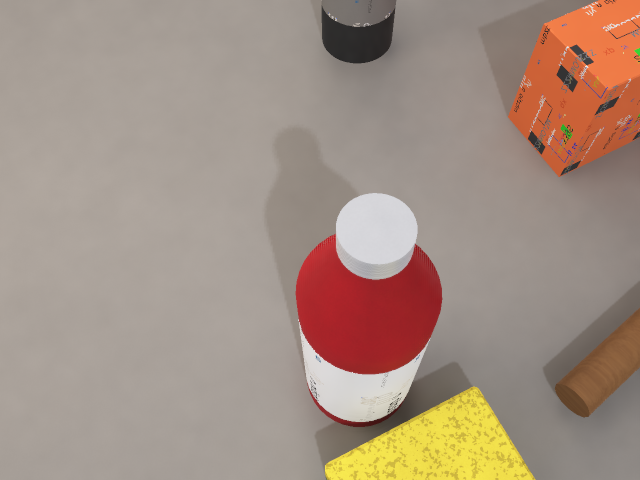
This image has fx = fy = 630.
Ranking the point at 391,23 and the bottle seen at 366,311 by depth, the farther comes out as the point at 391,23.
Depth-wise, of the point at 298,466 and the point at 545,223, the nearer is the point at 298,466.
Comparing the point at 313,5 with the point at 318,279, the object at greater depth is the point at 313,5.
